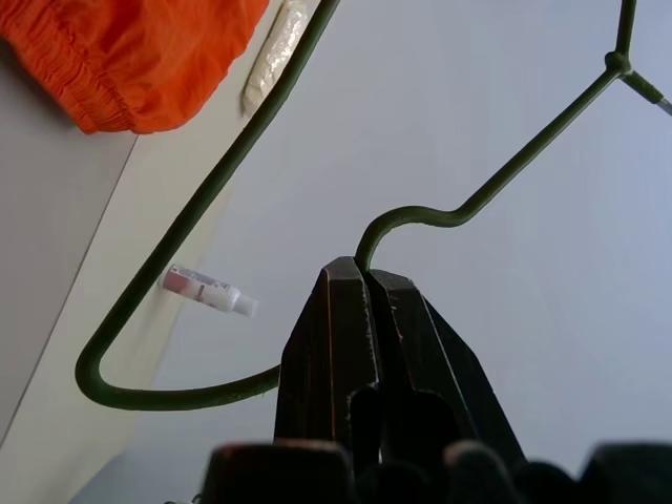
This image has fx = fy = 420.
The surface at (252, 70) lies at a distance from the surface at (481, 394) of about 494 millimetres.
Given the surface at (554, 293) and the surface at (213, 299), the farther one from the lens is the surface at (554, 293).
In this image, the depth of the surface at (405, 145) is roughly 641 millimetres.
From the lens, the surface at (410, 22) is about 632 millimetres away.
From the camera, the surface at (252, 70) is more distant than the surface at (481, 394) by 421 millimetres.
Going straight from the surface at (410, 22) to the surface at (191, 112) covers 488 millimetres.
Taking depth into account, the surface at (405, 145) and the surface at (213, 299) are 378 millimetres apart.
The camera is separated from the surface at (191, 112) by 277 millimetres.
